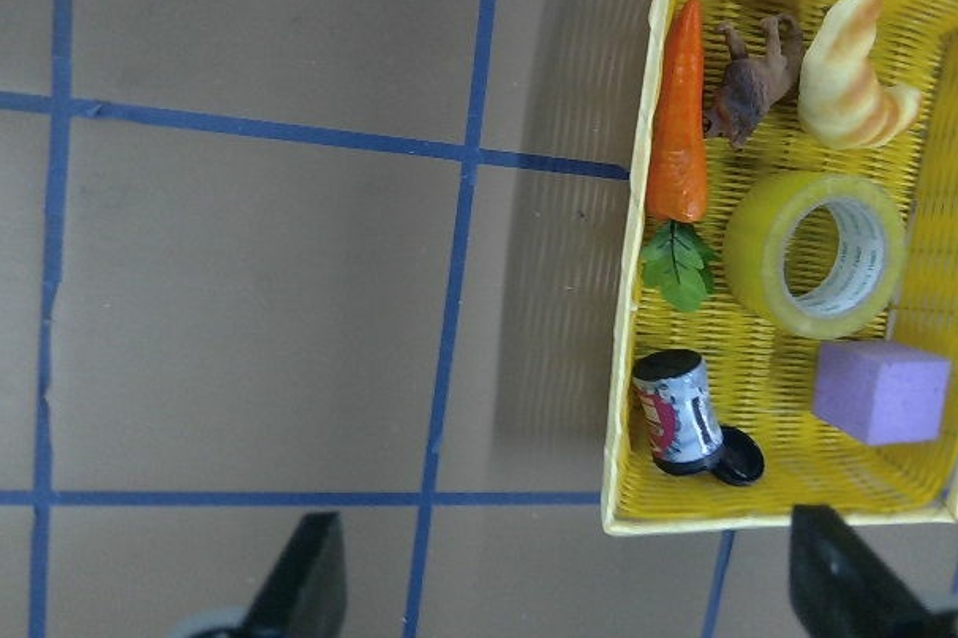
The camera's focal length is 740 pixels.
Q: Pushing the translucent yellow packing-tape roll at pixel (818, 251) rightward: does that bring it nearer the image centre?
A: no
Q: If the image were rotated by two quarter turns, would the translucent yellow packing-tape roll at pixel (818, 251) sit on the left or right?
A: left
